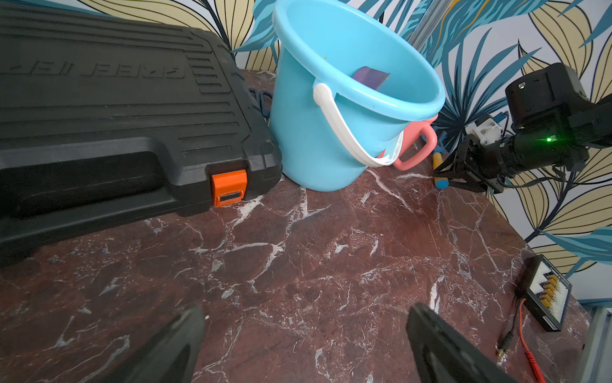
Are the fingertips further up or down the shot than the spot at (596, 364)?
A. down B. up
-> B
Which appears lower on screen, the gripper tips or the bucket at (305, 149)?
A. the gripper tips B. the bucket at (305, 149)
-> A
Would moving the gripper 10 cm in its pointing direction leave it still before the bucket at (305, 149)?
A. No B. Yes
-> B
